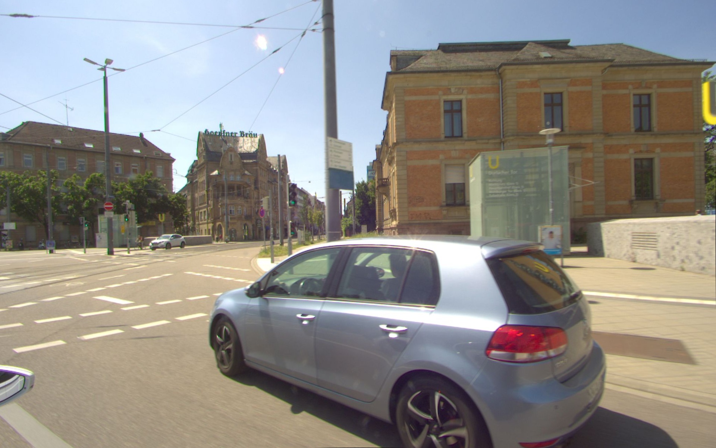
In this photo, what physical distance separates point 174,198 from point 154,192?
3.35 m

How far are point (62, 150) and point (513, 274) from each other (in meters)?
76.3

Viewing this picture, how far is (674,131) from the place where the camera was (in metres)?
23.7

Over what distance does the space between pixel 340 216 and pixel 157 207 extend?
62.7 metres

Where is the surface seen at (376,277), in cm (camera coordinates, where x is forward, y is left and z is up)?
(299, -15, -37)

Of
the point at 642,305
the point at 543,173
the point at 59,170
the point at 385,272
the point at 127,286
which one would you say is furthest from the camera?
the point at 59,170

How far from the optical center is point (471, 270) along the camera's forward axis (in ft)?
7.59

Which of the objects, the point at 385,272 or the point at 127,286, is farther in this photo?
the point at 127,286

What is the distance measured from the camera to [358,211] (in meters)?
69.3

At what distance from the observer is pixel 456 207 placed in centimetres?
2352

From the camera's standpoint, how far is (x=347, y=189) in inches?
383

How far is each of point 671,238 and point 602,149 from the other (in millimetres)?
15276

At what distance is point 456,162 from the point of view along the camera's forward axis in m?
23.8

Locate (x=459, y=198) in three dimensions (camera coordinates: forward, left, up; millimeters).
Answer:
(28434, -7834, 2391)

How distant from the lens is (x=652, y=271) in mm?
9988

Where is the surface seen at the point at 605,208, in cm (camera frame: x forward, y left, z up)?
(2308, -1559, 134)

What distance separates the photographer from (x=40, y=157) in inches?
2259

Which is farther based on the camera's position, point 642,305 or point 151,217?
point 151,217

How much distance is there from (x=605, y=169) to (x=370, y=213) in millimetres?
47247

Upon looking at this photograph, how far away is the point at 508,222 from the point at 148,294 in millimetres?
12880

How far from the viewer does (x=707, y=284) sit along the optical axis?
791 centimetres

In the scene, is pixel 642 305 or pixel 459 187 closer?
pixel 642 305

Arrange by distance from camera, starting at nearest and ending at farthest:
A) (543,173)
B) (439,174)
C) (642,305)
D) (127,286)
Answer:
(642,305), (127,286), (543,173), (439,174)
